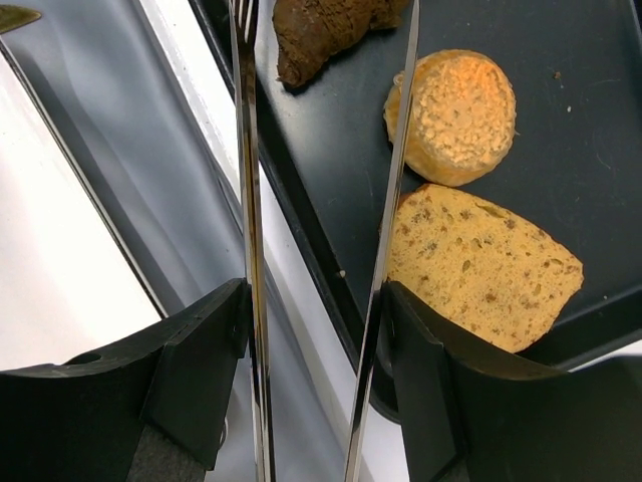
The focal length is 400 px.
Should a person facing the camera turn left to look at the round bun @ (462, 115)?
A. yes
B. no
A
To set a sponge in the opposite half of the image from the round bun, should the robot put it in the left or right half?
A. right
B. left
B
If you had to point to where the black tray @ (569, 176) isn't, would you point left or right of centre?
A. left
B. right
A
